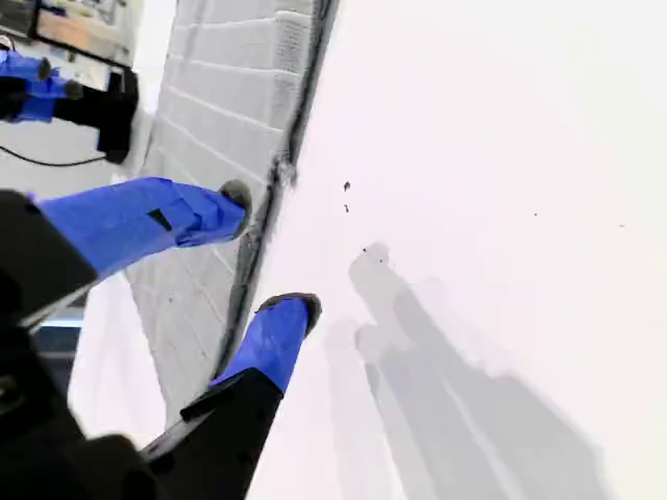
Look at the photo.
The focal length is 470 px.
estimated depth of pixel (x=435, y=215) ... 133 mm
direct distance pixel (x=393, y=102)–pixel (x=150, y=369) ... 290 mm
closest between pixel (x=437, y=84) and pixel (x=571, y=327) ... pixel (x=571, y=327)
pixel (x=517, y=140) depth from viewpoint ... 115 mm
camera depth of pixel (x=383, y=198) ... 153 mm
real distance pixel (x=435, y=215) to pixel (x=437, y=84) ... 40 mm
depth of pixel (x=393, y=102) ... 157 mm
